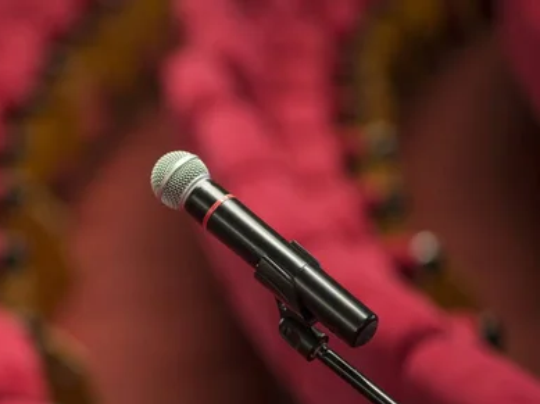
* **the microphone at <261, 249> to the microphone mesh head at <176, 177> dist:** 10 cm
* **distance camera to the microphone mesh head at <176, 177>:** 149 cm
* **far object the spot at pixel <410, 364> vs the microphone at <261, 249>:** the spot at pixel <410, 364>
